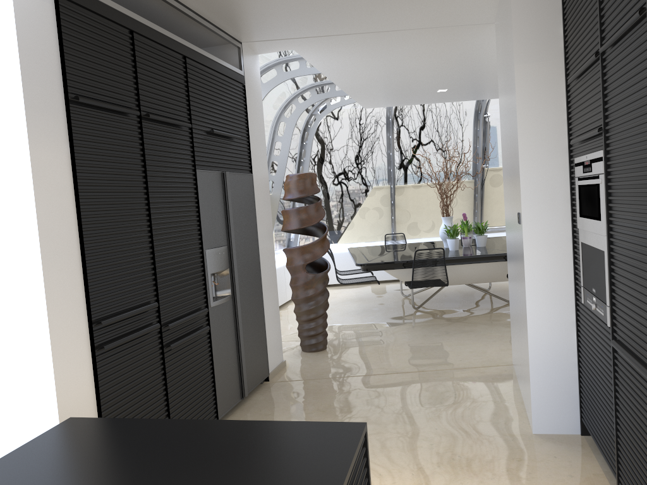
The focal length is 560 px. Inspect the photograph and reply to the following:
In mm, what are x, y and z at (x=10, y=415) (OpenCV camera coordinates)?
(-1397, 771, 2501)

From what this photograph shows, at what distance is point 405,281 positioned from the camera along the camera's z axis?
273 inches

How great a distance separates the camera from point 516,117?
132 inches

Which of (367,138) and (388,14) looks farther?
(367,138)

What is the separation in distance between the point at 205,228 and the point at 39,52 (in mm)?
1649

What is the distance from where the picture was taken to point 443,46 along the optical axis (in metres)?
5.29

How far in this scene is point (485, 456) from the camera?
10.5 feet

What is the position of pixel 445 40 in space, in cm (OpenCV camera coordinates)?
(110, -184, 508)

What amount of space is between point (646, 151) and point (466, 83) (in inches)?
217

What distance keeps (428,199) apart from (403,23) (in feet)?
19.5

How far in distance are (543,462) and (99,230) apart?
8.74 feet

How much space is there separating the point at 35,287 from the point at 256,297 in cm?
238

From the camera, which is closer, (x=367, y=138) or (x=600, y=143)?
(x=600, y=143)

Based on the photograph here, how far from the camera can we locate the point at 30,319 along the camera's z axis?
2430 millimetres

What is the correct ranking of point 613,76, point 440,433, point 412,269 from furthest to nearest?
point 412,269 > point 440,433 > point 613,76

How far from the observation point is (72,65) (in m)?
2.64

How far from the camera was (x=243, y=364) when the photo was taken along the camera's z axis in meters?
4.33

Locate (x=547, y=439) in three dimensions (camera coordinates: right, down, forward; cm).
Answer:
(134, 118, 336)

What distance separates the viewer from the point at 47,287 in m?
2.42

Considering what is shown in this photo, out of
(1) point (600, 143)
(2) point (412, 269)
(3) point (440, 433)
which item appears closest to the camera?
(1) point (600, 143)

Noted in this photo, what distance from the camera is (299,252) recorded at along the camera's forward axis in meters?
5.58

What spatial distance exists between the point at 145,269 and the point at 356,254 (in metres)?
4.92

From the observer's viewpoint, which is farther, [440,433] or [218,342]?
[218,342]
